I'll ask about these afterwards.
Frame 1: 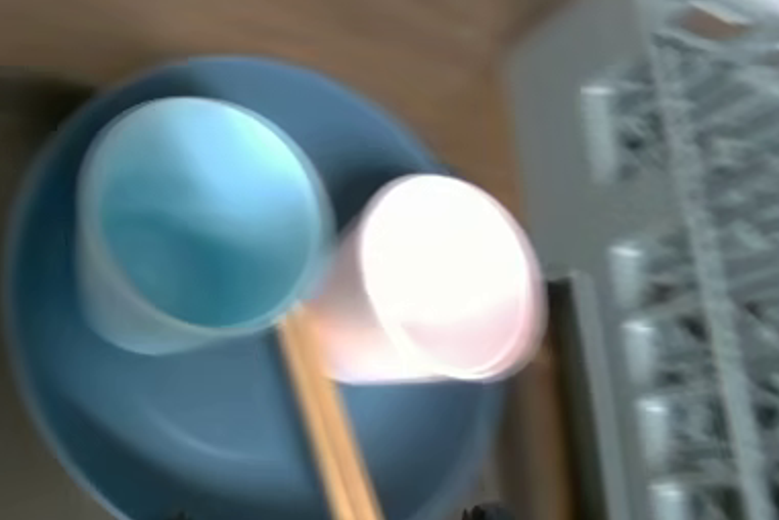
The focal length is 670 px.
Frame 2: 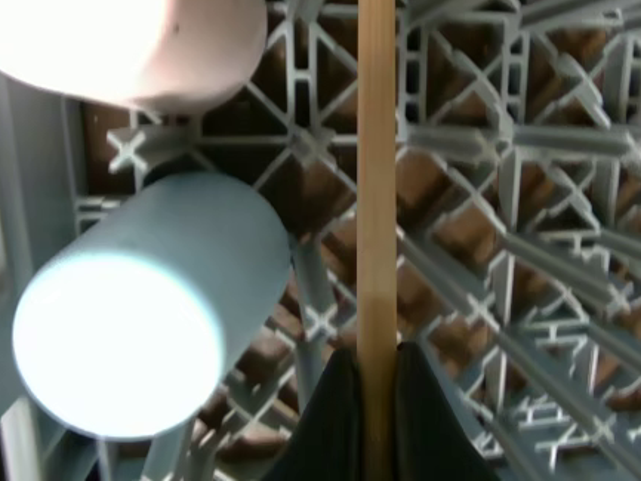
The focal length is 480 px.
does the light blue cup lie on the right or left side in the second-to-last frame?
left

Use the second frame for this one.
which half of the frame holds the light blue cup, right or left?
left

